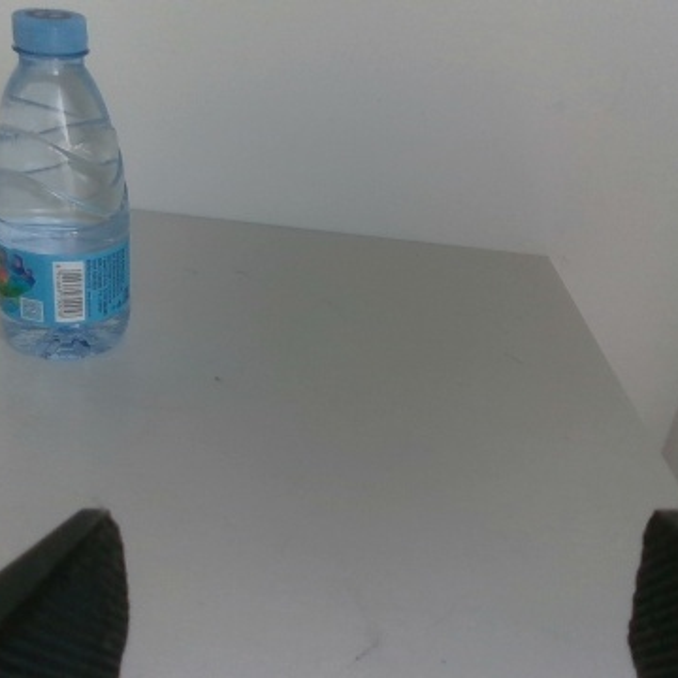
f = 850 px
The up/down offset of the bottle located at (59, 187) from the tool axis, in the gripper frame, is 2 millimetres up.
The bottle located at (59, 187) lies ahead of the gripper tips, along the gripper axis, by 302 millimetres.
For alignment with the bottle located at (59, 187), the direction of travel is left.
